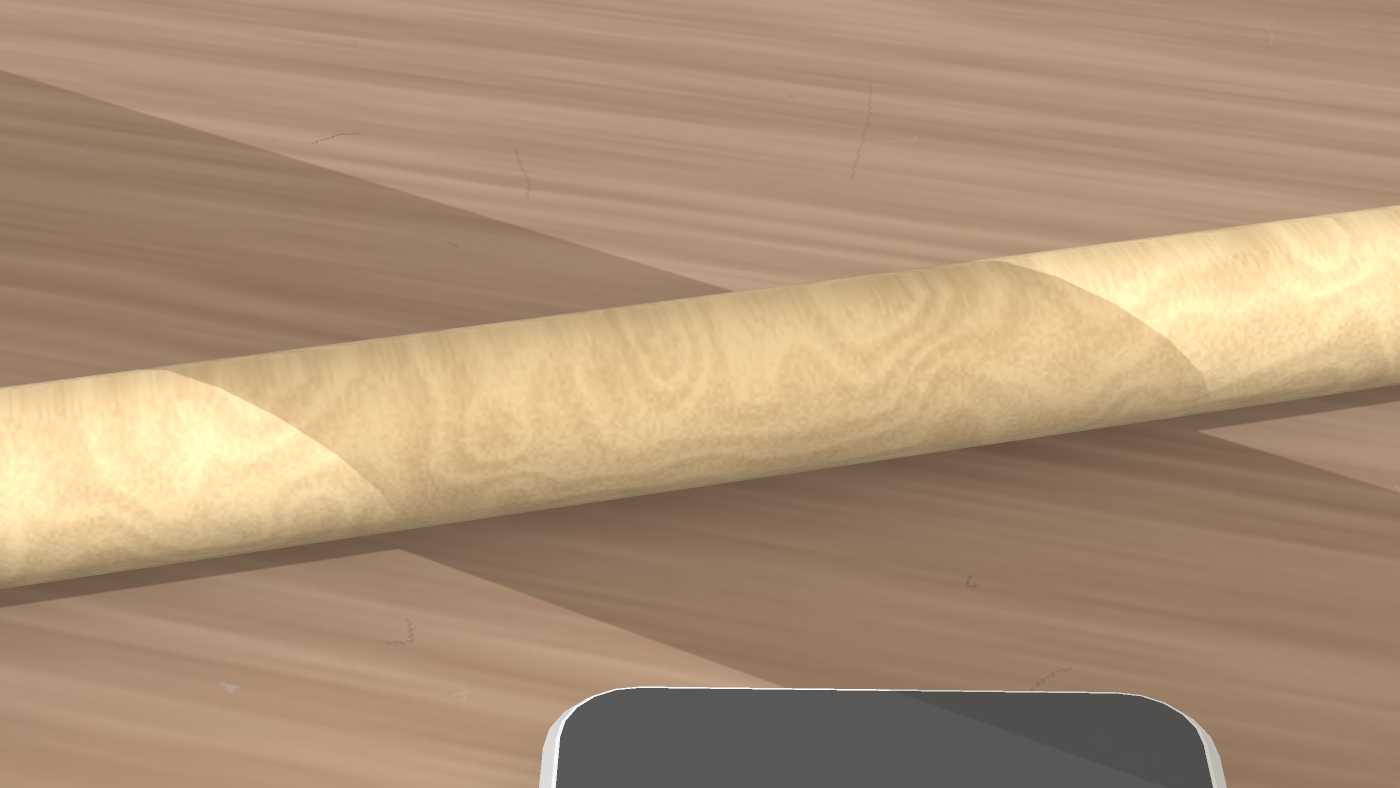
(1) What is the distance between the surface at (x=3, y=660) and the surface at (x=318, y=304), measured point to point?
Solution: 8.8 centimeters
(2) hey which is further back, the surface at (x=723, y=759) or the surface at (x=318, y=304)
Solution: The surface at (x=318, y=304)
(3) What's the camera's distance to the surface at (x=915, y=302)?
Solution: 34.1 centimeters
(4) Please compute the straight-line distance between the surface at (x=433, y=474) and the surface at (x=723, y=759).
Solution: 5.9 centimeters
(5) distance from camera to the surface at (x=433, y=474)?
Solution: 32.6 centimeters
(6) depth of the surface at (x=685, y=766)
Solution: 29.0 centimeters
(7) Does the surface at (x=3, y=660) lie beyond 20 centimeters of the camera? Write 1 for yes and 0 for no.
Solution: 1
(8) Depth of the surface at (x=449, y=720) from the viewer?
Solution: 30.9 centimeters
